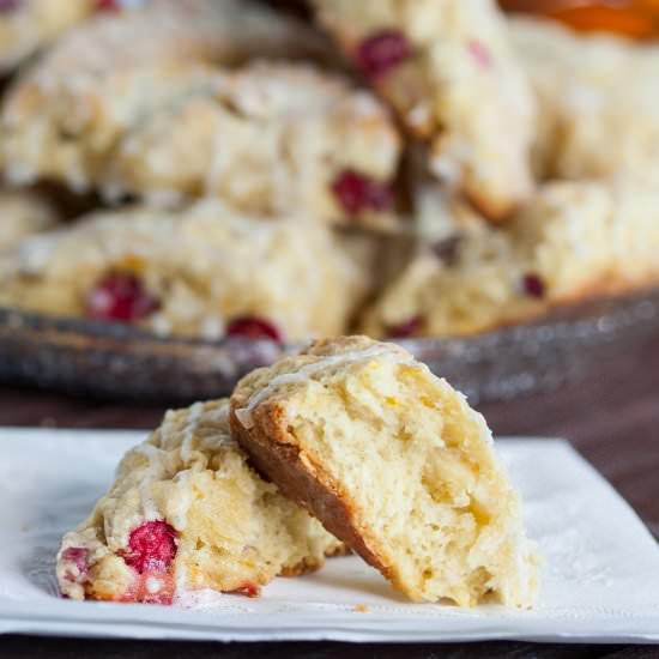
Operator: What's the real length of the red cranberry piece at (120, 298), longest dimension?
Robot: 19 millimetres
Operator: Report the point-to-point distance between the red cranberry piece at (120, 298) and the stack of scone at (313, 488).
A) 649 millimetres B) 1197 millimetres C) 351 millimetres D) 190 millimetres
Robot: D) 190 millimetres
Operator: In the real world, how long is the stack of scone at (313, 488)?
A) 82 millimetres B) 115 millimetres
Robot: A) 82 millimetres
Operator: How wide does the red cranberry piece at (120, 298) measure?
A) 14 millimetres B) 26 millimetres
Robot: A) 14 millimetres
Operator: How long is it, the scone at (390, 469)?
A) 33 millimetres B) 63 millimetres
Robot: B) 63 millimetres
